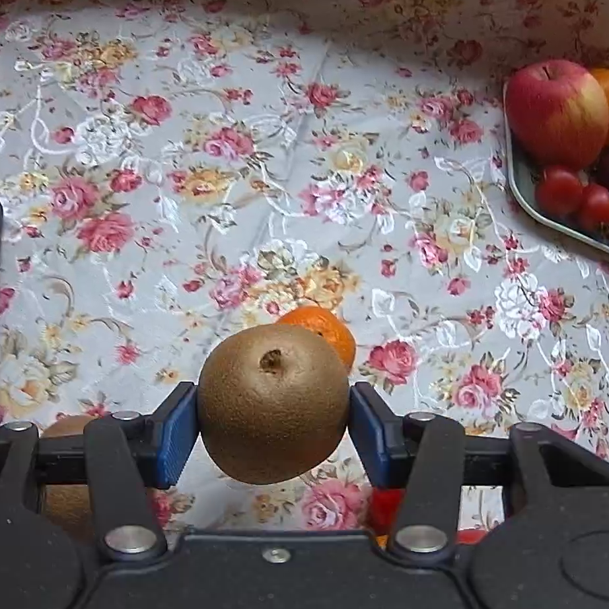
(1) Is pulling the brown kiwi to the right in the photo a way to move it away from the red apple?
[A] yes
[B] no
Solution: [B]
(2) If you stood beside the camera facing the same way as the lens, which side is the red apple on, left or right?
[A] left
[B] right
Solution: [B]
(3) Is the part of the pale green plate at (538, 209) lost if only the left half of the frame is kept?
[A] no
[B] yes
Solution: [B]
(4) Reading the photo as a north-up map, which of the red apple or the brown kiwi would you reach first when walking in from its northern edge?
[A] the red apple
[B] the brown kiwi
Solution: [A]
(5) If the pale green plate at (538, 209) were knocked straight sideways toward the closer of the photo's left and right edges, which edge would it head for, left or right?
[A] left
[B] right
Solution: [B]
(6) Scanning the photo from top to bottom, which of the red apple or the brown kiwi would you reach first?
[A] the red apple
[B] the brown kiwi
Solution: [A]
